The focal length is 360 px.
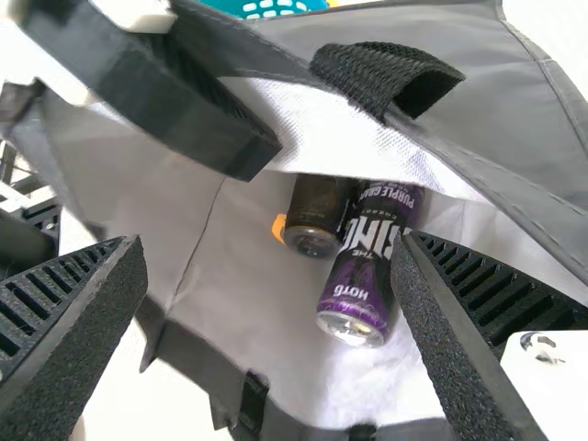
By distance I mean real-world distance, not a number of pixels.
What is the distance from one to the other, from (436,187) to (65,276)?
12.7 centimetres

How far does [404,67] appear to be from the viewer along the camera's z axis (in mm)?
112

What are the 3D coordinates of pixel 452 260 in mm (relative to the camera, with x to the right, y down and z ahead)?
(42, 11, 95)

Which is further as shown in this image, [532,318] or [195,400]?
[195,400]

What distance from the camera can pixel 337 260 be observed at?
31.1cm

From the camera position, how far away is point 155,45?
11.7cm

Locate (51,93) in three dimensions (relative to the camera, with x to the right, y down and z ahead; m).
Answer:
(-0.103, -0.054, 0.151)

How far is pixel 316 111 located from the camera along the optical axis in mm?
140

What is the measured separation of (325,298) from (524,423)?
0.784 feet

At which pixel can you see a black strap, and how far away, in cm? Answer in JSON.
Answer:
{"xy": [367, 77], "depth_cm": 11.3}

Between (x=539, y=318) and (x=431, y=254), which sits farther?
(x=431, y=254)

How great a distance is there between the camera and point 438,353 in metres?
0.080

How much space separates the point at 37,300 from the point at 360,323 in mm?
231

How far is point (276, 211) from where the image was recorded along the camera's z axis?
35.0 cm

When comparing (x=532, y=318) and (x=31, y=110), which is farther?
(x=31, y=110)

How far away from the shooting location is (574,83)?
1.108ft

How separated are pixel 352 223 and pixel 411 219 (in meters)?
0.054

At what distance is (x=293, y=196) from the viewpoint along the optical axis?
0.356m
